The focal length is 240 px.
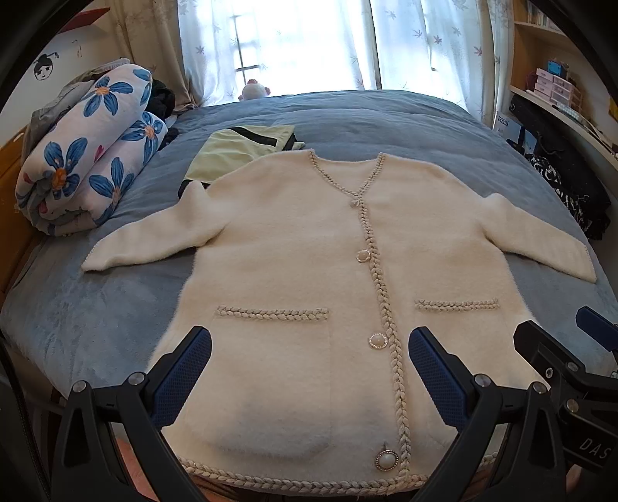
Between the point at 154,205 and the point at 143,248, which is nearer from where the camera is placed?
the point at 143,248

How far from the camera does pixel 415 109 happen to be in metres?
0.79

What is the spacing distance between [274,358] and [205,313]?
0.12 meters

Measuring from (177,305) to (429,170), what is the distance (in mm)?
584

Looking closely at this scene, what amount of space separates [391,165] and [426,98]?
0.84 meters

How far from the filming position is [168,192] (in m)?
0.55

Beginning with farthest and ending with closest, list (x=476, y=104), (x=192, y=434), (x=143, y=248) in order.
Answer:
(x=476, y=104), (x=143, y=248), (x=192, y=434)

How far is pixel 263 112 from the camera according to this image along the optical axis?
86.0cm

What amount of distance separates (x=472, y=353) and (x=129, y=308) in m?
0.51

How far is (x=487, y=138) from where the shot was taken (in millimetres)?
634

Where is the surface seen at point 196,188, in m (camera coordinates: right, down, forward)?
(-0.237, -0.157, 0.452)

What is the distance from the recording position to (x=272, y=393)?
21.7 cm

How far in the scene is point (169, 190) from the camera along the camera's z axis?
556mm

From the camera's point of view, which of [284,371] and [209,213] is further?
[209,213]

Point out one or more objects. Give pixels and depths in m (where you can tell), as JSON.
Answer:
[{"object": "blue bedcover", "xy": [386, 120], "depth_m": 0.701}, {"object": "cream fluffy cardigan", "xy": [294, 247], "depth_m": 0.365}, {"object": "folded pale green garment", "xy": [236, 153], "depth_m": 0.548}, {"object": "rolled floral quilt", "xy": [85, 155]}]

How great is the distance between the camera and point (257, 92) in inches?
43.33

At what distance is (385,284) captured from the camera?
0.31 m

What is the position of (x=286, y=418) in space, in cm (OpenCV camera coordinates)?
(-2.1, 15.5, 19.7)
